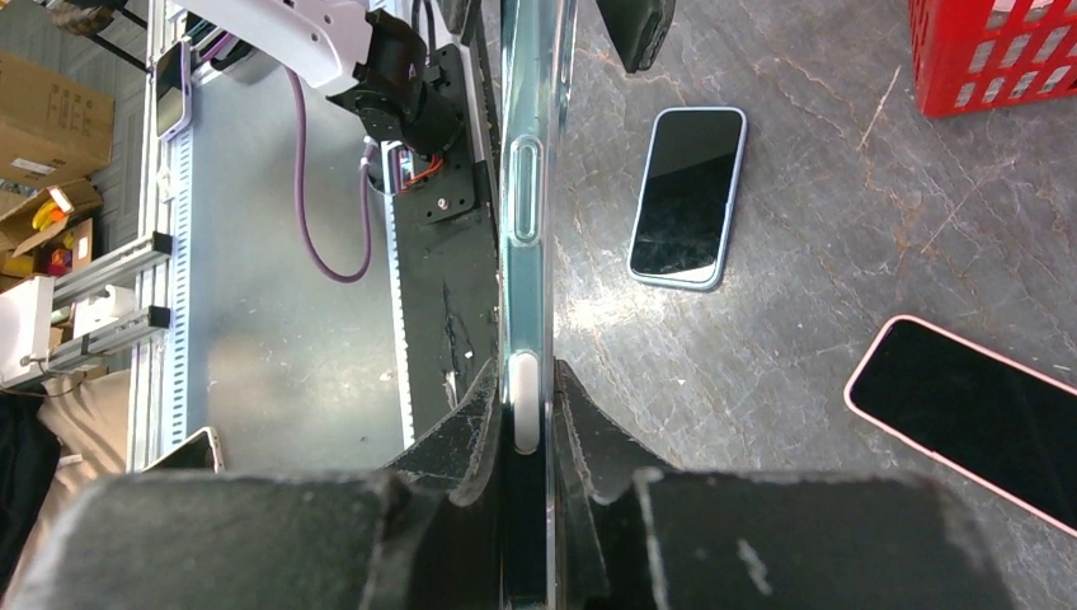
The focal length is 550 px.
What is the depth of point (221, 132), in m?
0.765
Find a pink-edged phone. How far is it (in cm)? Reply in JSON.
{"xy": [974, 409], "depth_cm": 34.1}
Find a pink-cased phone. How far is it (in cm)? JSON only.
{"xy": [899, 318], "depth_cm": 36.7}
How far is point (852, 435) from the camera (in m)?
0.377
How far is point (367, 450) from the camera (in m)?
0.552
